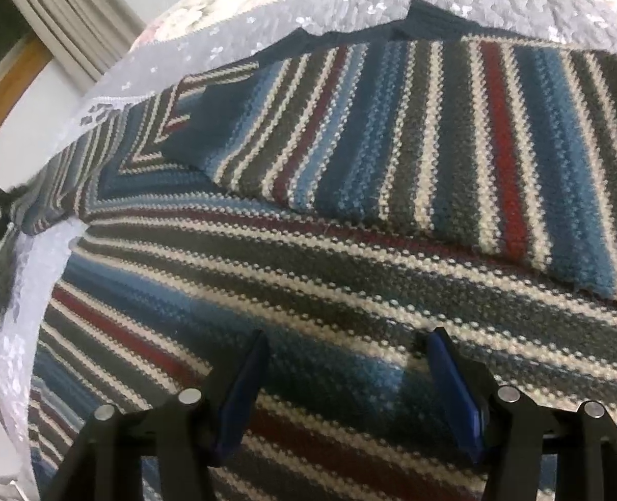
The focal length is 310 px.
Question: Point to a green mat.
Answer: no green mat in this image

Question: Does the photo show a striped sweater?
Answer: yes

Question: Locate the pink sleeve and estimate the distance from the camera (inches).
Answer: no pink sleeve visible

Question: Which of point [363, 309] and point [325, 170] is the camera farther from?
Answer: point [325, 170]

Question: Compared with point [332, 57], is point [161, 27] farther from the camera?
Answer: yes

